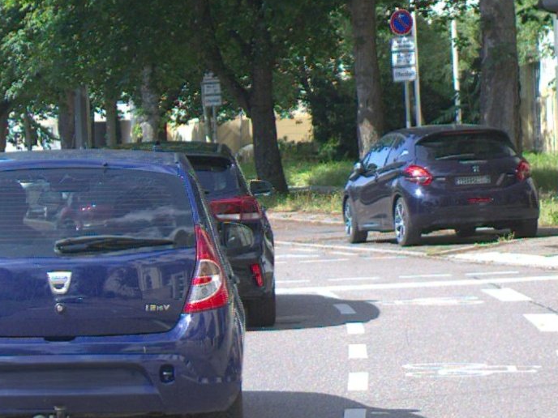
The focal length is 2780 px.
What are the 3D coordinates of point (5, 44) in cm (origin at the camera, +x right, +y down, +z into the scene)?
(-749, -449, 7593)

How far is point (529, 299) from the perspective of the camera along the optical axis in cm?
2361

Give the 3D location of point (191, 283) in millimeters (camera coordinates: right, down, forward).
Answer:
(-400, 338, 12684)

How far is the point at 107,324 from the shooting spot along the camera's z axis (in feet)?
41.2

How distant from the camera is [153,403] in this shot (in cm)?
1260

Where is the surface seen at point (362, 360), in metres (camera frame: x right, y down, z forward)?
(0.56, 1.01, 18.78)

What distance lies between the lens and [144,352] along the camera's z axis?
12564 millimetres

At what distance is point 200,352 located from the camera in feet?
41.3

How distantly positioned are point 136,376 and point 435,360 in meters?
6.26

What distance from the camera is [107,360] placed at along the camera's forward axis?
1245 centimetres

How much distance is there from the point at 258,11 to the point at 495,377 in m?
40.2

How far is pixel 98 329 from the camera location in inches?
496

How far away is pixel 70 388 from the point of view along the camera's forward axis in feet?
41.5

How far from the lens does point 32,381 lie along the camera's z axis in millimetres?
12576
